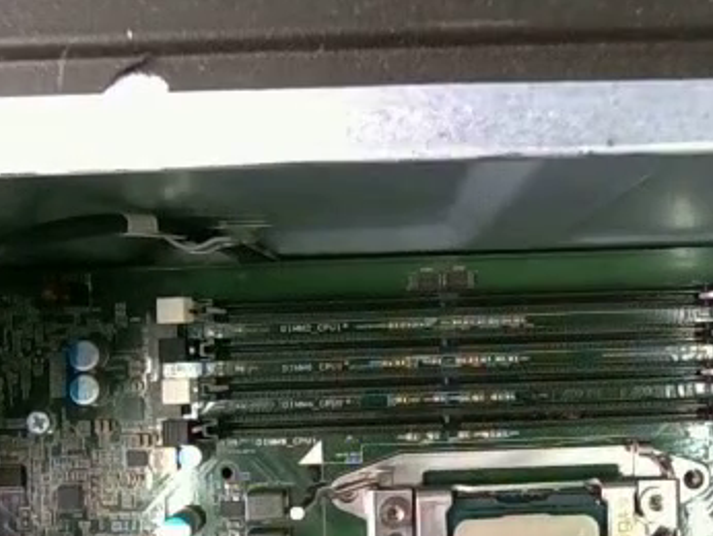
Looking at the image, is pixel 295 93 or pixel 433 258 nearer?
pixel 295 93

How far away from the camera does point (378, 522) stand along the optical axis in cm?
21.0

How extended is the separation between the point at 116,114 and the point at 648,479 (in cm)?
18.0

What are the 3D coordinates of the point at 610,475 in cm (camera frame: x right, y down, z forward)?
(6.8, 5.5, 21.1)

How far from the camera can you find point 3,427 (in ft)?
0.724

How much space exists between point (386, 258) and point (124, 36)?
0.147 m

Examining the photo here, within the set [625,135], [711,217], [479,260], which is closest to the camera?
[625,135]

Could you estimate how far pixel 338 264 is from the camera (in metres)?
0.215

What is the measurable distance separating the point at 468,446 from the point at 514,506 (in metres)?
0.020

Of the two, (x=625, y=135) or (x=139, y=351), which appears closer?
(x=625, y=135)

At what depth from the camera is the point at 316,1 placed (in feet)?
0.238

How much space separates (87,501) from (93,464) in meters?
0.010

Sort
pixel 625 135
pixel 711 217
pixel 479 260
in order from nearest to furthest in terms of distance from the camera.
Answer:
pixel 625 135 → pixel 711 217 → pixel 479 260

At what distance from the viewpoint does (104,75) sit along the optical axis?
0.243 feet

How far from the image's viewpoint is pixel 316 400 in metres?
0.218

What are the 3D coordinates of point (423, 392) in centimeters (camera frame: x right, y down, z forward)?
(1.8, 3.4, 21.6)

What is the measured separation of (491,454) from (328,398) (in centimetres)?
4.6

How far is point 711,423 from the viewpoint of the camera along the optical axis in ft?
0.701

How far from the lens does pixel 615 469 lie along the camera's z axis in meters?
0.212

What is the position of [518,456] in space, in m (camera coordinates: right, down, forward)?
(0.044, 0.051, 0.214)

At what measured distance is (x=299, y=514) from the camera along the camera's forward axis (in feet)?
0.707

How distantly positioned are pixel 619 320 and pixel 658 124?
15.2cm
